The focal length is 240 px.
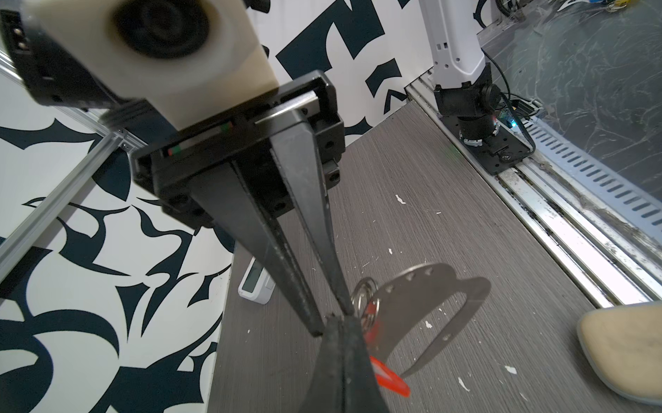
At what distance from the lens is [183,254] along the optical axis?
27.52 inches

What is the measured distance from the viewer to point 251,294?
1.873 ft

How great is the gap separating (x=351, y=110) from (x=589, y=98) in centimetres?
52.8

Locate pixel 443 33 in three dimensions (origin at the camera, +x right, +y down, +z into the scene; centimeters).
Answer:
(15.9, -22.8, 31.6)

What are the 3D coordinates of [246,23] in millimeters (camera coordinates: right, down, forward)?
(-20, -42, 57)

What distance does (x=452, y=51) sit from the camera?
32.6 cm

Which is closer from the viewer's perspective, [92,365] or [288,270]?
[288,270]

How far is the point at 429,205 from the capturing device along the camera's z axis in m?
0.461

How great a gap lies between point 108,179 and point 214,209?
0.736 meters

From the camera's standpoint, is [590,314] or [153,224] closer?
[590,314]

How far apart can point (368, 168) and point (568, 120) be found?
39.1 cm

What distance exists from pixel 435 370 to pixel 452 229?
8.12 inches

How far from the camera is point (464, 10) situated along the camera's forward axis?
30.4 centimetres

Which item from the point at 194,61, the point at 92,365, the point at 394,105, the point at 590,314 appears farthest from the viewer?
the point at 394,105

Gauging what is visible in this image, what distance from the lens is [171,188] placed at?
0.333ft

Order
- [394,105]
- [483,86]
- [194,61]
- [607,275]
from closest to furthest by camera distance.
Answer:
[194,61]
[607,275]
[483,86]
[394,105]

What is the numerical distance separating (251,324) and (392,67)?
2.440 feet

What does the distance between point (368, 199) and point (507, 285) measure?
31.0 centimetres

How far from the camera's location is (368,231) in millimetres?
518

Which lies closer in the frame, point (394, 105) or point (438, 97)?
point (438, 97)

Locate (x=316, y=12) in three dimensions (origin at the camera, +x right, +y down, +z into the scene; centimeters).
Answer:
(-3.4, -43.5, 54.8)

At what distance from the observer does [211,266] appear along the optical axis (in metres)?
0.753

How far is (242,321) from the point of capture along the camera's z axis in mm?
612
